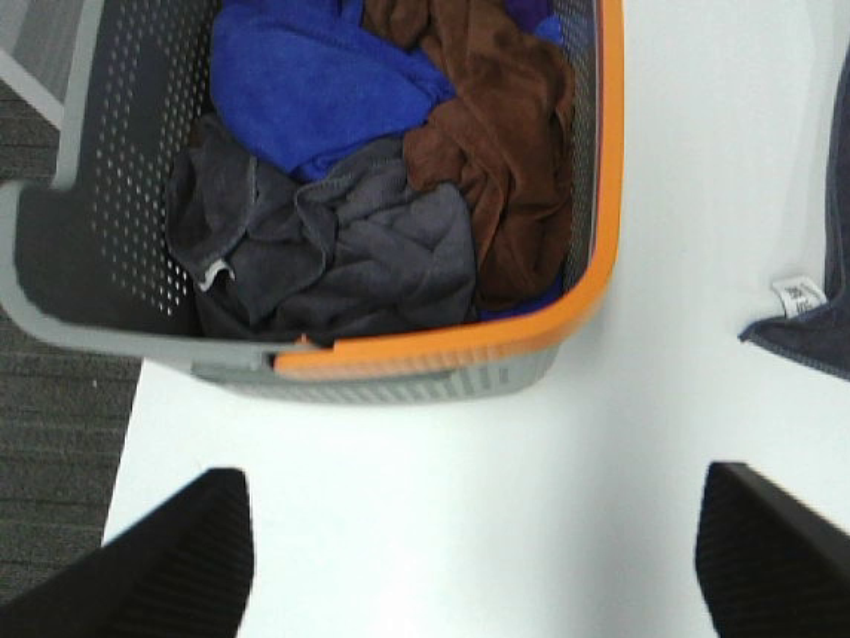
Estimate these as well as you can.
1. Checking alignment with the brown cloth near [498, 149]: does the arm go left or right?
Right.
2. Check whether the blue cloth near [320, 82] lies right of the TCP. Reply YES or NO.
NO.
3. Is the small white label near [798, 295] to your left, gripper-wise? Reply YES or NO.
NO.
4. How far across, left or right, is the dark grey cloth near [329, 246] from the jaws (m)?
Left by 0.081 m.
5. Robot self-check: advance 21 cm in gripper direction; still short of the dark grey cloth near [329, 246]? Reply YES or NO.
YES.
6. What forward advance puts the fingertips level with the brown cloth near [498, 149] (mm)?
343 mm.
